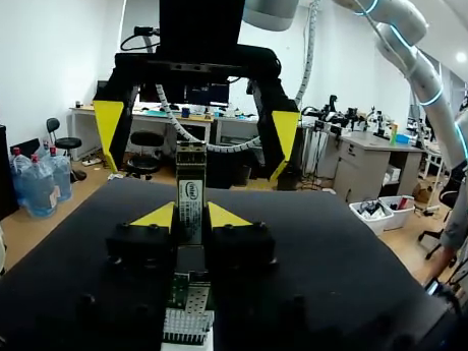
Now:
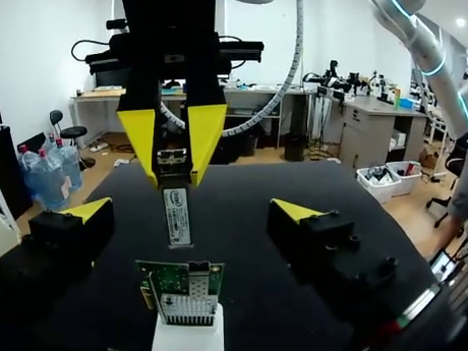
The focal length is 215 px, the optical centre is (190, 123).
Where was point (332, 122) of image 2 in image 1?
[327, 156]
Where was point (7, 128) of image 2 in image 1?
[3, 127]
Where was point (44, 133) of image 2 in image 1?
[38, 140]
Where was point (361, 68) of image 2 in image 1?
[360, 104]
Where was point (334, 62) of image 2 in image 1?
[333, 97]
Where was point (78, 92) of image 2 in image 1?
[78, 103]
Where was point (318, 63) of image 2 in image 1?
[318, 97]
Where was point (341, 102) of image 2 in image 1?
[337, 136]
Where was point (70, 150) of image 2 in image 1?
[63, 160]
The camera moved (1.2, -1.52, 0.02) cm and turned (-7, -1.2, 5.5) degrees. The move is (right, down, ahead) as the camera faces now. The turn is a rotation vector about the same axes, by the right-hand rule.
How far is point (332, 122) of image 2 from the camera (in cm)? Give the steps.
In image 1: (327, 156)
Lens distortion: too large to triangulate
Estimated depth ≈ 192.2 cm
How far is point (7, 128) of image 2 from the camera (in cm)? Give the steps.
In image 1: (3, 127)
Lens distortion: too large to triangulate
Estimated depth ≈ 120.9 cm
